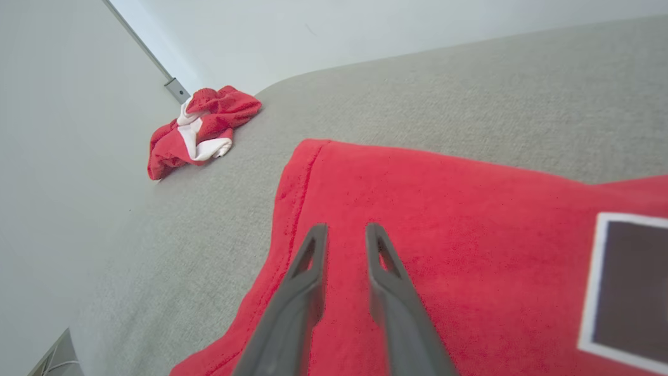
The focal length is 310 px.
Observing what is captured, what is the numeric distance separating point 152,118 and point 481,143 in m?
1.029

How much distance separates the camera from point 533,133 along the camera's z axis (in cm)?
17.1

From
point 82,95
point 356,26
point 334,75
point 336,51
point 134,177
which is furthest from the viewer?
point 134,177

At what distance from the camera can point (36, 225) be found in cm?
80.4

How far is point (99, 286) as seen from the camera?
1.120 ft

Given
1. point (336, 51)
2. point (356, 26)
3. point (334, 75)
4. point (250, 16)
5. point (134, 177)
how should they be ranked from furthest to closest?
point (134, 177) → point (250, 16) → point (336, 51) → point (356, 26) → point (334, 75)

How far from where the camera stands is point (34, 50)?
753mm

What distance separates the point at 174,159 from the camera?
416mm

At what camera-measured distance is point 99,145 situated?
88.0 cm

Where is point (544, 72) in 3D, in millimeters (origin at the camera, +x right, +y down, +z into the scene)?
(149, -82, 209)

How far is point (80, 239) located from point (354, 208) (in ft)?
3.358

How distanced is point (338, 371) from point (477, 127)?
16.5cm

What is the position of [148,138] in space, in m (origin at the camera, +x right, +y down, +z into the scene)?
(-0.554, -0.148, 0.970)

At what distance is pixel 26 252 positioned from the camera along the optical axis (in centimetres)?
79.4

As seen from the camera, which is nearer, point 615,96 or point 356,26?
point 615,96

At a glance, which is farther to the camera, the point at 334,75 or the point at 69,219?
the point at 69,219

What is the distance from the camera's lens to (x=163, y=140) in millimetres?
418

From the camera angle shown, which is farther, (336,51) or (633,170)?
(336,51)

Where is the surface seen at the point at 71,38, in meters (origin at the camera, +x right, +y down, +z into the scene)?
(-0.655, -0.372, 0.803)

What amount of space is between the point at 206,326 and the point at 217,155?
22.7 centimetres

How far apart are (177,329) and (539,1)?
0.523 meters

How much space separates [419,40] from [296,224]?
0.467m

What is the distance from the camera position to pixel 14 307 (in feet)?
2.566
